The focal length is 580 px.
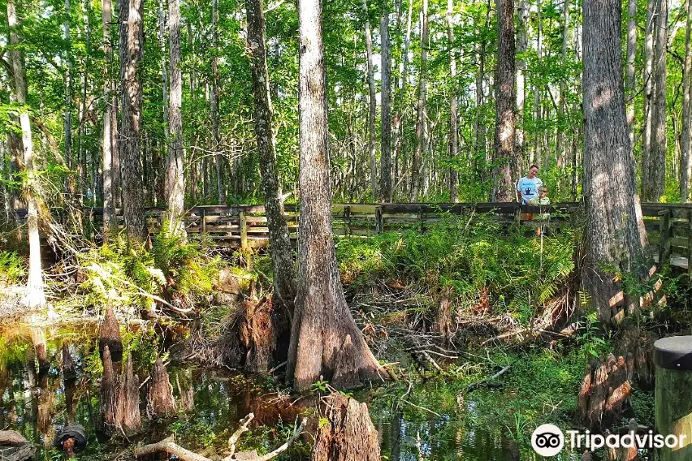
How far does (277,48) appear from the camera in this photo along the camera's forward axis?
26298 mm

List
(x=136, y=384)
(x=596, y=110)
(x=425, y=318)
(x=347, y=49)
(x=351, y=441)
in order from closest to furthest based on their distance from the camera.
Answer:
1. (x=351, y=441)
2. (x=136, y=384)
3. (x=596, y=110)
4. (x=425, y=318)
5. (x=347, y=49)

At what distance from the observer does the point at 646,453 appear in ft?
20.1

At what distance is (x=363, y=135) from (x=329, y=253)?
27316 mm

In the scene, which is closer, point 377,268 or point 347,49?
point 377,268

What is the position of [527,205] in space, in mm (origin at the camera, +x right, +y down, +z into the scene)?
(4102, -560, 13134)

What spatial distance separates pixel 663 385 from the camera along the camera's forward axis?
2375 mm

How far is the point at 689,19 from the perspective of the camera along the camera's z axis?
2073 centimetres

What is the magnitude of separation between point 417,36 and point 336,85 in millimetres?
5583

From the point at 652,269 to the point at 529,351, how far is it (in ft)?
8.11

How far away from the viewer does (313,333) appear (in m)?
9.14

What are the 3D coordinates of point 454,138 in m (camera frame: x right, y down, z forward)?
(5.42, -4.61, 29.08)

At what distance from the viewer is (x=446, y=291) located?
11.3 m

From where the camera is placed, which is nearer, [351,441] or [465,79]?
[351,441]

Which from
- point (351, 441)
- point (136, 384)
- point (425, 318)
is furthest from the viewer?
point (425, 318)

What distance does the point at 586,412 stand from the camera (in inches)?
272

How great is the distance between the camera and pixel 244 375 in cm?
1053

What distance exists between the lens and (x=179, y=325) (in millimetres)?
14179

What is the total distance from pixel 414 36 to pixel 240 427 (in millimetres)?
28489

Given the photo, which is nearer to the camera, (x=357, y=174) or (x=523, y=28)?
(x=523, y=28)

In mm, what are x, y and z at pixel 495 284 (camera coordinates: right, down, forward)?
(3087, 1113, 11967)

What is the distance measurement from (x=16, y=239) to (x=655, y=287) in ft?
57.5

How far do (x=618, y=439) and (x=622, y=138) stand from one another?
6.20 meters
